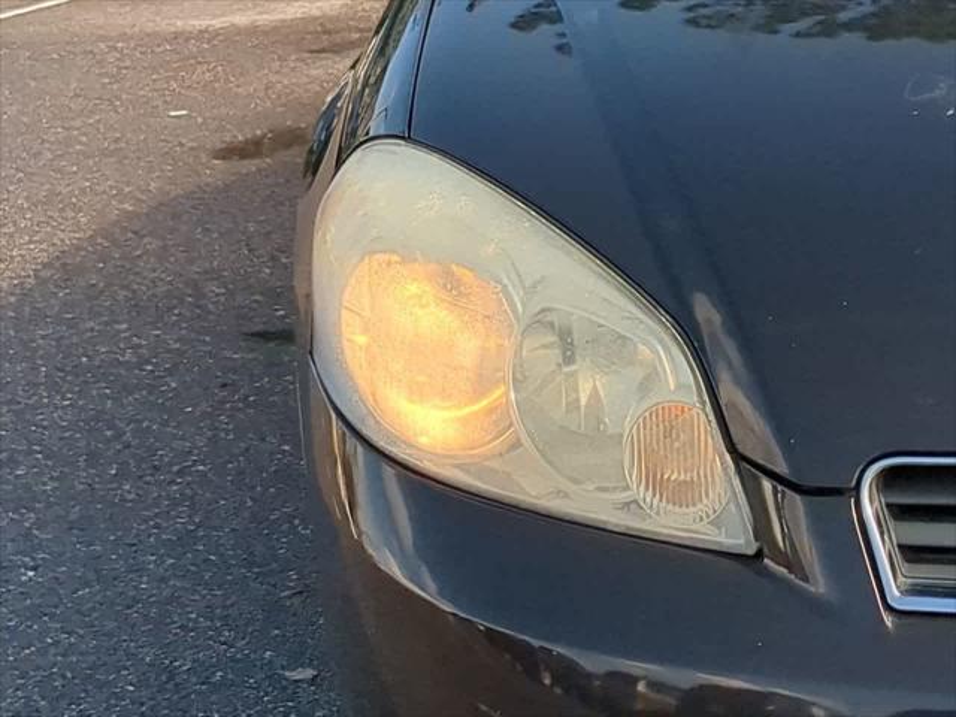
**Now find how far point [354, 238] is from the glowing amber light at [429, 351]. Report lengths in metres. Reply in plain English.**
Straight-line distance, the glowing amber light at [429, 351] to point [354, 238]: 0.15 meters.

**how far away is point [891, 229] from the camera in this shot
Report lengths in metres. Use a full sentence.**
Looking through the camera, point [891, 229] is about 1.83 meters away.

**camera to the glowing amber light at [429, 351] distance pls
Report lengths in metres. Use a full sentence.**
The glowing amber light at [429, 351] sits 1.88 meters from the camera.

